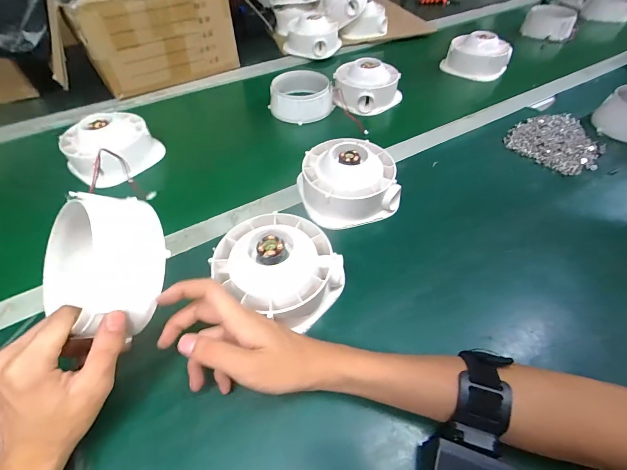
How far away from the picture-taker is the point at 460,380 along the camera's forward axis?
0.240 meters

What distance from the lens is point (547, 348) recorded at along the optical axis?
1.052 feet

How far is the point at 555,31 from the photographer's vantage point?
2.662ft

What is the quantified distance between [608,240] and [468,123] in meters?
0.286

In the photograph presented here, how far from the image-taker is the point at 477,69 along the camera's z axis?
690mm

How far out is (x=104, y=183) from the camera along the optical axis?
0.481m

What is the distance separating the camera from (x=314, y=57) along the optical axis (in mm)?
754

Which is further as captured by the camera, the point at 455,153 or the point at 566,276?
the point at 455,153

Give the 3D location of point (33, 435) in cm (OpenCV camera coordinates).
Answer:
(-19.7, 14.2, 21.6)

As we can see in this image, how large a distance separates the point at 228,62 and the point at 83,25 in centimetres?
27.0

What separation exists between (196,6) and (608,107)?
804 mm

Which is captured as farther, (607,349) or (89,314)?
(607,349)

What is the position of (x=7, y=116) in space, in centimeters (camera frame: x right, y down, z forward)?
(-65.7, -25.4, 65.6)

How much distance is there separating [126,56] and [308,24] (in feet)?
1.348

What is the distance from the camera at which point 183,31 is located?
622 mm

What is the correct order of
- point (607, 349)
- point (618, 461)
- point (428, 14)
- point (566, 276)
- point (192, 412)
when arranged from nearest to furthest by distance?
point (618, 461), point (192, 412), point (607, 349), point (566, 276), point (428, 14)

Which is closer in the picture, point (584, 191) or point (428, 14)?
point (584, 191)

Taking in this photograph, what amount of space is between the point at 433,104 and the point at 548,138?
40.3cm

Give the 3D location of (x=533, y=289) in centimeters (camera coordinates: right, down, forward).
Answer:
(27.7, 6.9, 38.6)

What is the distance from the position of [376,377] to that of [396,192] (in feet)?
0.813

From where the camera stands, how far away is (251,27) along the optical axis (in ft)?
2.777

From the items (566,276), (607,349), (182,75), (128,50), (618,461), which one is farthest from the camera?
(182,75)

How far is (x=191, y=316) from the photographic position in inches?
11.29
